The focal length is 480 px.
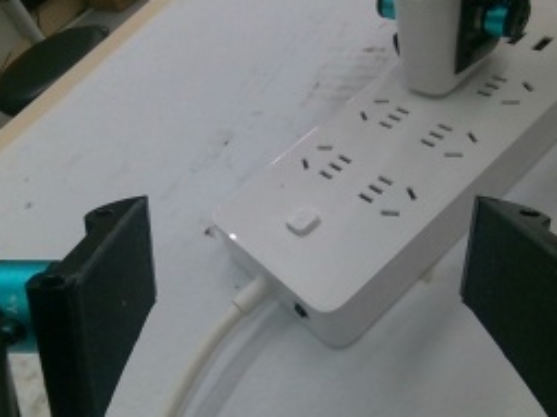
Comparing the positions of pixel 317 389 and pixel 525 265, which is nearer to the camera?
pixel 525 265

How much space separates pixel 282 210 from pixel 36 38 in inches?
74.05

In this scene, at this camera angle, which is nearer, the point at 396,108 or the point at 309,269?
the point at 309,269

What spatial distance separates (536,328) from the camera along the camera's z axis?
0.278 ft

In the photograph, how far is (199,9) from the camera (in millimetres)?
471

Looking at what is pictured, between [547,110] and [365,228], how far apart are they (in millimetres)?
101

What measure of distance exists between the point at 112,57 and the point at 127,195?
21.1cm

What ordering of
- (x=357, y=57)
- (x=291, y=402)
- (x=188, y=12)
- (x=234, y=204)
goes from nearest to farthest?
(x=291, y=402) → (x=234, y=204) → (x=357, y=57) → (x=188, y=12)

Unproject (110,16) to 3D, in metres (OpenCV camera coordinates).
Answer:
(-0.901, -1.029, 2.538)

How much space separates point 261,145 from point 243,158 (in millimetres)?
14

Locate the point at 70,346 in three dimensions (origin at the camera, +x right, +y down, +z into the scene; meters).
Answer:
(-0.032, 0.021, 0.072)

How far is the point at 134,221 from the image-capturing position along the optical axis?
0.097m

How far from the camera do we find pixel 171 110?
36.0 cm

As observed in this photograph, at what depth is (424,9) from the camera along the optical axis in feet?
0.695

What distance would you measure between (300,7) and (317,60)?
0.091 m

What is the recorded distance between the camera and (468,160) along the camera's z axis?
0.684ft

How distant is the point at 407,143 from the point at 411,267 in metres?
0.062

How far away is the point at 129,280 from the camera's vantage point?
9.3 cm

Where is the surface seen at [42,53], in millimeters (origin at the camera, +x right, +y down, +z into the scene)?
(-583, -383, 1163)

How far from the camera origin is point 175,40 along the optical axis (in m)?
0.441

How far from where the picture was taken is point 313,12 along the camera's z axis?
1.316 ft

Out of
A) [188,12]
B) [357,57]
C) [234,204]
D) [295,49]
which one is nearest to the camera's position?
[234,204]

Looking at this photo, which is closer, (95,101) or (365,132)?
(365,132)
